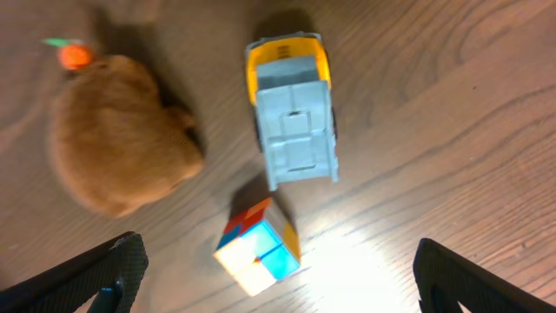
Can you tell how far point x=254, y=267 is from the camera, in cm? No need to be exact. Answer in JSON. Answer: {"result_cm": 22}
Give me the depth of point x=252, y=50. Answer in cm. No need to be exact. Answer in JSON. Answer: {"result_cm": 20}
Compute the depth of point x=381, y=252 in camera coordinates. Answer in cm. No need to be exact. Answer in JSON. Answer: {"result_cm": 27}
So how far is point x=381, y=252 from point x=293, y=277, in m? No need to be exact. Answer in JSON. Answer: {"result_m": 0.09}
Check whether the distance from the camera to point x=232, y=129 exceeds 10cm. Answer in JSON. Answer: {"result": true}
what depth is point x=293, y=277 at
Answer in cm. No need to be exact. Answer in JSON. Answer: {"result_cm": 28}
